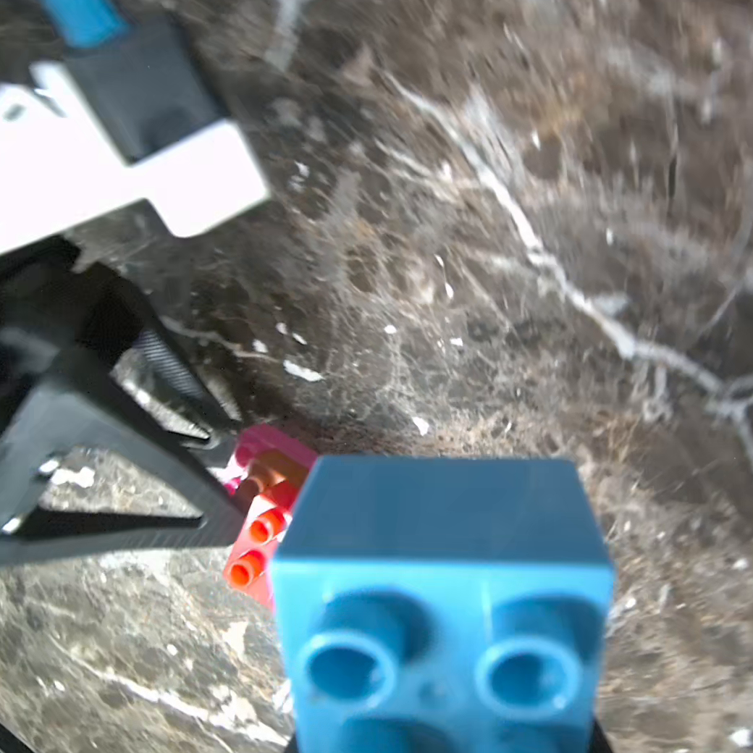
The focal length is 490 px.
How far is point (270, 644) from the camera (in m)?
0.233
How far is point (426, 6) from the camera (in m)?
0.198
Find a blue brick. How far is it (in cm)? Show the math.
Position in the image: (442, 573)
Edge pixels: (280, 638), (603, 643)
Size in the image = √((603 - 280)² + (643 - 638)²) = 323 px
Physical size ≈ 3.2 cm
Distance from the camera = focal length × physical size / size in the image = 490 × 3.2 / 323 = 4.9 cm
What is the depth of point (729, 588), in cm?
19.8
